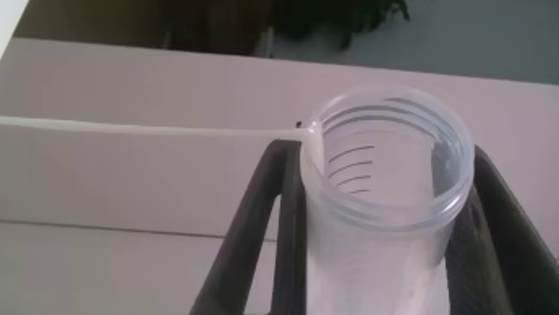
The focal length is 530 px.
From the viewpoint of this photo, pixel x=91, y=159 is 119.5 centimeters away.
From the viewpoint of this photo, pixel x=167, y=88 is 116.1 centimeters away.
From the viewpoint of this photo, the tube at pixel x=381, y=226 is 10.3 centimeters away.
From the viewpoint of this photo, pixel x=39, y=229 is 120.0 centimeters away.
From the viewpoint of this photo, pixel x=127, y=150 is 119.0 centimeters away.
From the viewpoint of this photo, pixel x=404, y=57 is 401.5 centimeters away.
